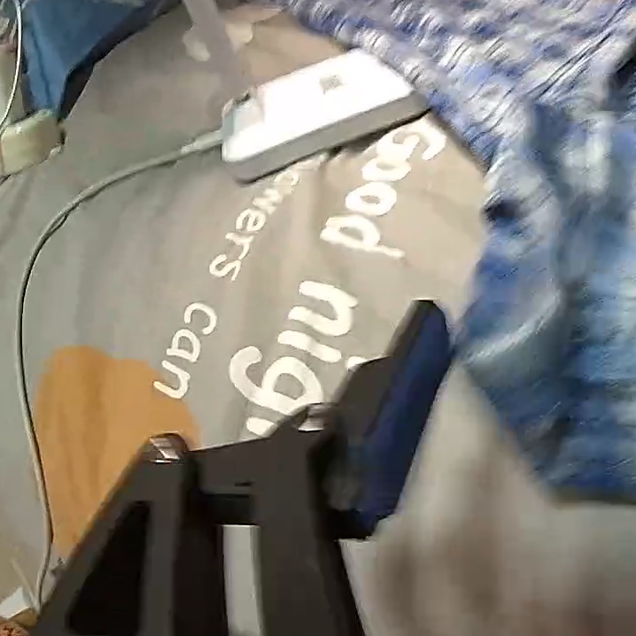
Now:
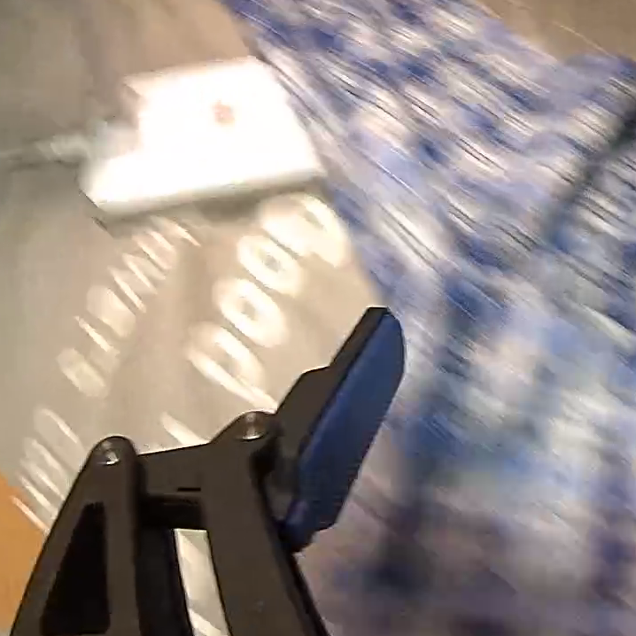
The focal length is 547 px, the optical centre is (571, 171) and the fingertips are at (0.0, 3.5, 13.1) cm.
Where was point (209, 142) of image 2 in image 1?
[322, 99]
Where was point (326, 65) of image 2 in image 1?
[408, 43]
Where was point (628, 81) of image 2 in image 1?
out of view
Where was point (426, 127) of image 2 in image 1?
[500, 58]
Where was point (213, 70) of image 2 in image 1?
[316, 65]
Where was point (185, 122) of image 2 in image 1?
[300, 94]
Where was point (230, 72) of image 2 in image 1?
[330, 61]
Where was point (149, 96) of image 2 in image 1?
[266, 91]
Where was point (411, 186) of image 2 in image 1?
[492, 82]
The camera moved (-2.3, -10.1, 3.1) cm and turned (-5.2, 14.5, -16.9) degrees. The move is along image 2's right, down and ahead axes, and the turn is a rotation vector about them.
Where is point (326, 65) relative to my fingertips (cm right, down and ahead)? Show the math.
Match in image 1: (408, 43)
Lens distortion: significant, but it mostly cancels in the depth
Corrected for the turn = (408, 43) rotated by (5.2, -14.5, 16.9) degrees = (296, -98)
Shift in y = -98 - 65 = -163 px
Pixels from centre = -98 - 171 = -269 px
Depth = (focal length × move down - pixels from centre × move ahead) / shift = (547 × (-10.1) - (-269) × 3.1) / (-163) = (-5524.7 - (-833.9)) / (-163) = -4690.8 / (-163) = 28.8 cm
Right of the camera ≈ -14.1 cm
Down from the camera ≈ -6.1 cm
From the fingertips = (right, down, depth) - fingertips = (-14.1, -6.1, 28.8) - (0.0, 3.5, 13.1) = (-14.1, -9.6, 15.7) cm
Between the fingers? no
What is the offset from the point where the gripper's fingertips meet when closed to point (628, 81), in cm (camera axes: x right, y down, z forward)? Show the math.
Match in image 1: out of view, so can't triangulate
Depth by eye ≈ 37.1 cm
Right of the camera = (x - centre x) × depth / focal length = (628 - 571) × 37.1 / 547 = 3.9 cm
Down from the camera = (y - centre y) × depth / focal length = (81 - 171) × 37.1 / 547 = -6.1 cm
From the fingertips = (right, down, depth) - fingertips = (3.9, -6.1, 37.1) - (0.0, 3.5, 13.1) = (3.9, -9.6, 24.0) cm
Between the fingers? no
